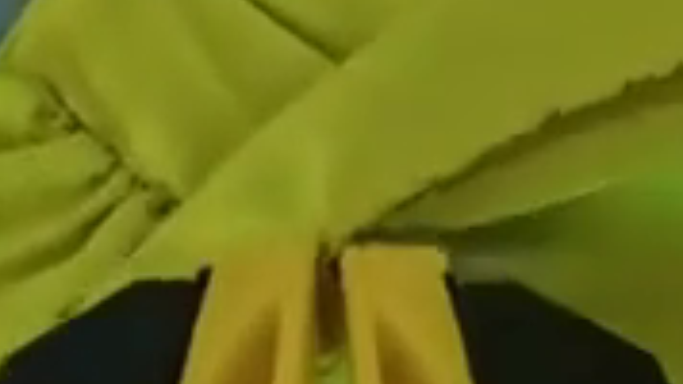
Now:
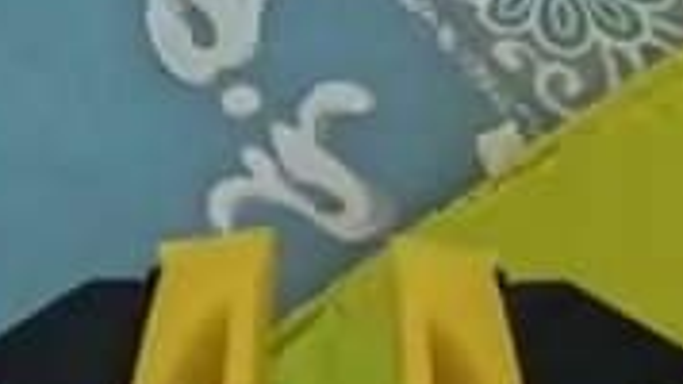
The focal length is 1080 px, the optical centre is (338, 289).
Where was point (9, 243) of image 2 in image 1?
out of view
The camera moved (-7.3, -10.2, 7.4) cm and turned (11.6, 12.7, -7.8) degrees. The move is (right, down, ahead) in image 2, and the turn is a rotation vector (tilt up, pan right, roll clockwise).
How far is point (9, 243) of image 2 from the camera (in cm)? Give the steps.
Match in image 1: out of view, so can't triangulate
Estimated depth ≈ 25.8 cm
